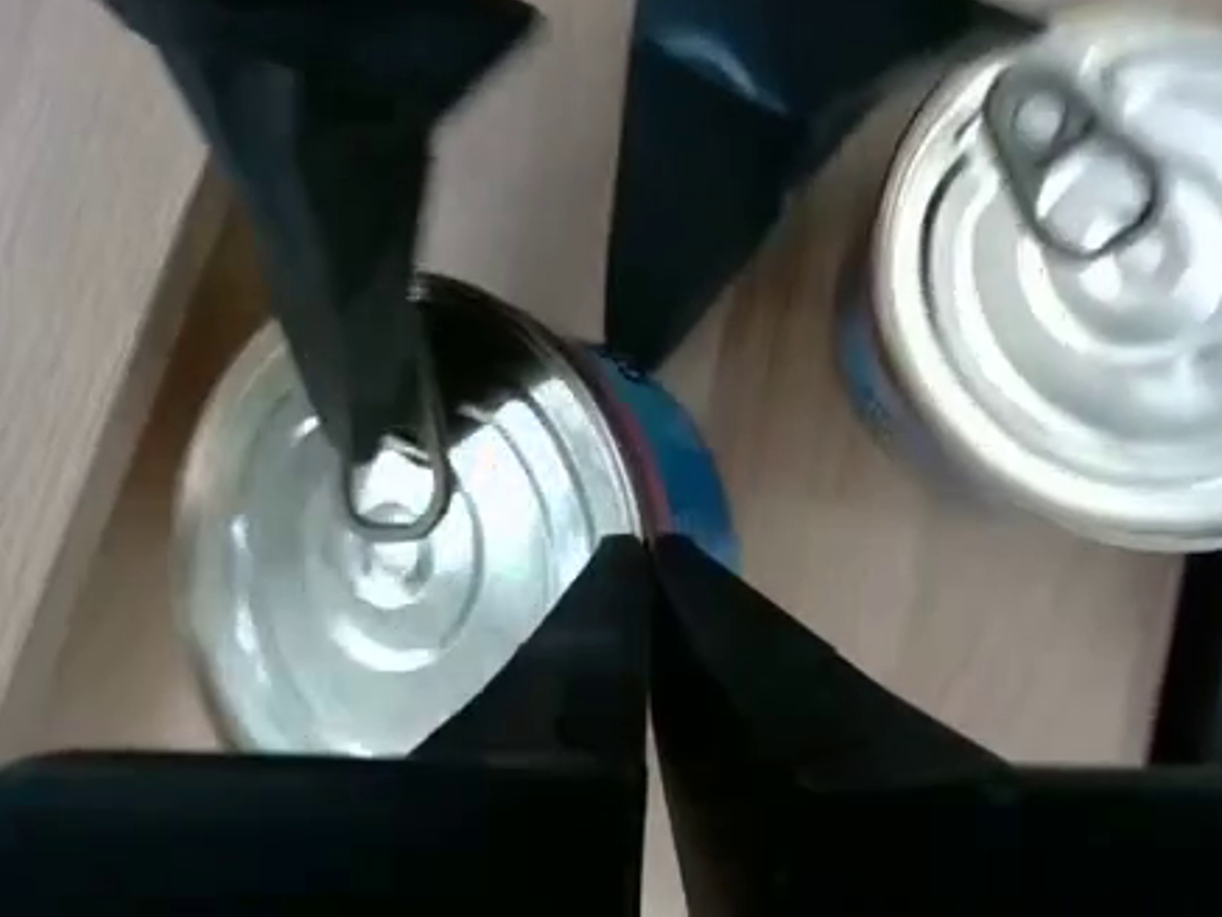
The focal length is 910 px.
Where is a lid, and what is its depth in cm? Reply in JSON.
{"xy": [1159, 370], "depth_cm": 12.9}
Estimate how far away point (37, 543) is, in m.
0.142
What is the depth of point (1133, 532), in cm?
13.2
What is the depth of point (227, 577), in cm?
13.7
